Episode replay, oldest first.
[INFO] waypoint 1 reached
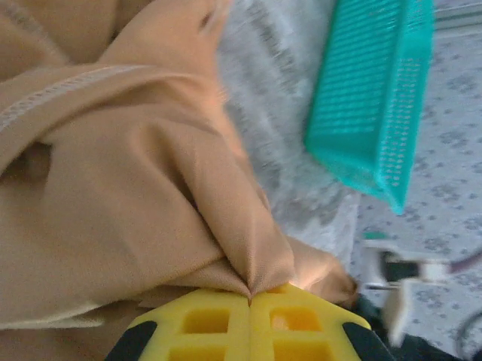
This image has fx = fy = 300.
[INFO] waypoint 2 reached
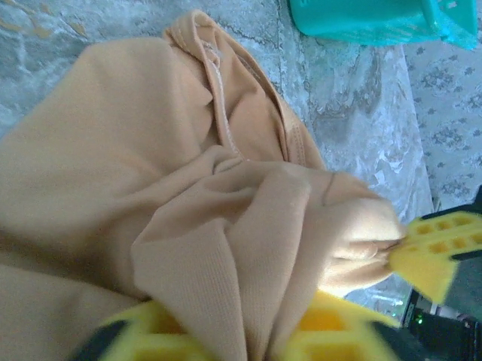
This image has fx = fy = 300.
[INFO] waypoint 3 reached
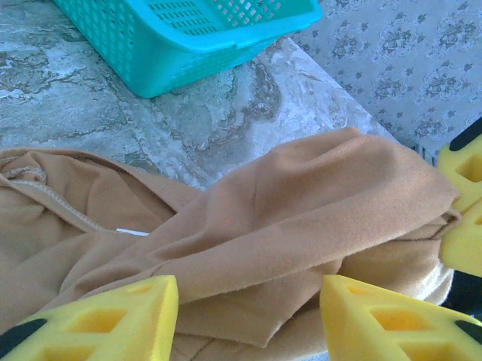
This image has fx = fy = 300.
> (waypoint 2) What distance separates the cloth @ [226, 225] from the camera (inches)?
3.3 in or so.
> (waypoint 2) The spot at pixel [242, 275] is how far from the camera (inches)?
2.7 in, roughly.
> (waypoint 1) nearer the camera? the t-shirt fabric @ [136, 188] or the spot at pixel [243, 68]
It's the t-shirt fabric @ [136, 188].
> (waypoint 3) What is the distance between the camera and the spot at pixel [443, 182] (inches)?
Around 3.7 in.
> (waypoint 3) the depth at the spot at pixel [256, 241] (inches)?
3.7 in or so.
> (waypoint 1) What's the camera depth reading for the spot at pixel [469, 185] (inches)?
It's about 23.5 in away.
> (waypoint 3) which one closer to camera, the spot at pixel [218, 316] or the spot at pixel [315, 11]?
The spot at pixel [218, 316], by the look of it.
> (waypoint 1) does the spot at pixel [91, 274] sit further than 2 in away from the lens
yes
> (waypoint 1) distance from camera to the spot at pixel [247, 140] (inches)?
Roughly 11.5 in from the viewpoint.
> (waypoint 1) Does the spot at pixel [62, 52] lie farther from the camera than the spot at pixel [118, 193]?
yes
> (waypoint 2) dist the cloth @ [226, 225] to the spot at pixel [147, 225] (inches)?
Approximately 1.6 in.
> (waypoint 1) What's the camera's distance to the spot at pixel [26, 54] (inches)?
Somewhere near 5.1 in.
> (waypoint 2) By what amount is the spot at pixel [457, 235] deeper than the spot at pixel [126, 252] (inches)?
Approximately 2.8 in.
